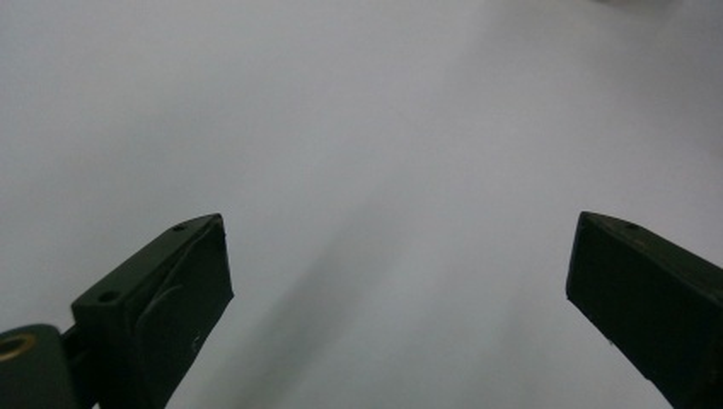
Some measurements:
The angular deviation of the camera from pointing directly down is 27 deg.
